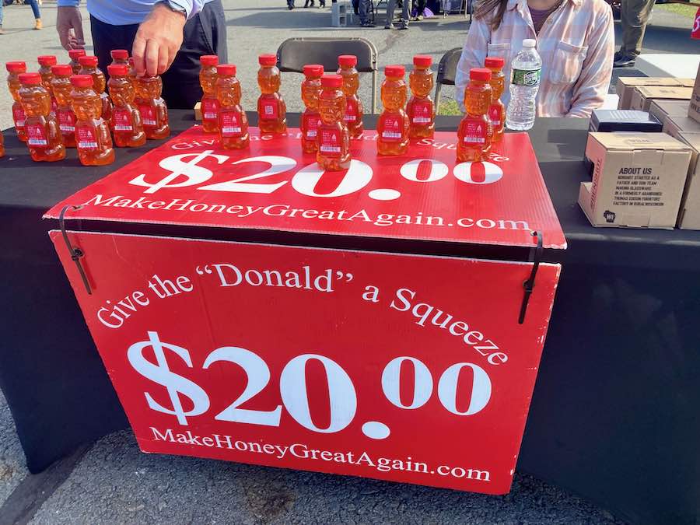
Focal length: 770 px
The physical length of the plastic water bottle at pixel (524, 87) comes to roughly 0.19 meters.
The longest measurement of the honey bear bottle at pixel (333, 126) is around 0.16 meters.
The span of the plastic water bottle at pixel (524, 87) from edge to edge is 0.06 meters.
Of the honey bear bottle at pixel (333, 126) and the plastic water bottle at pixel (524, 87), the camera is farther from the plastic water bottle.
